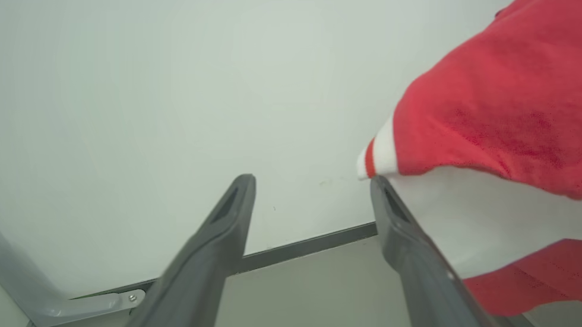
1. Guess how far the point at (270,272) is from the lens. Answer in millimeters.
696 mm
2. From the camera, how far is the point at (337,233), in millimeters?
736 mm
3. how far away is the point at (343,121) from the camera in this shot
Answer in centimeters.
59.8 cm
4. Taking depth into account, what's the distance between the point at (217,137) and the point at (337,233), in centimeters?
39.6 cm
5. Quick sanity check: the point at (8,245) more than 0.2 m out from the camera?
yes
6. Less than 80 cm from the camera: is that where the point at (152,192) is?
yes
